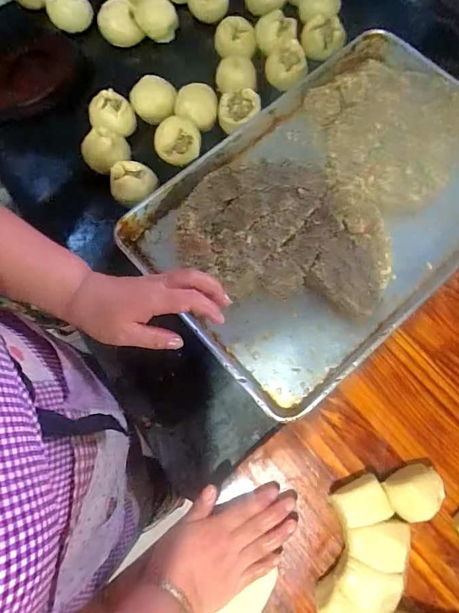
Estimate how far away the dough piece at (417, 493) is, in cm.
45.0
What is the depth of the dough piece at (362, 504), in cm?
44.9
